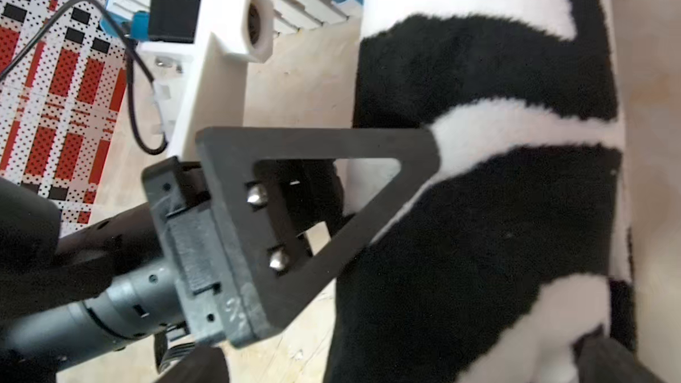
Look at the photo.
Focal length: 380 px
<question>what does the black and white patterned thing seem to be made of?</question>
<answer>soft, fuzzy fabric</answer>
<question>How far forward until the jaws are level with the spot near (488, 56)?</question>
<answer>78 millimeters from the fingertips.</answer>
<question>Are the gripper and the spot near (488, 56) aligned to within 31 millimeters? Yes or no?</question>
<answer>No</answer>
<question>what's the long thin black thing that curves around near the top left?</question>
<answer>a cable</answer>
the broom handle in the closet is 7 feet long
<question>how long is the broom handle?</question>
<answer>7 feet</answer>
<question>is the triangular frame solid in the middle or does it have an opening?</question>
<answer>it has an opening</answer>
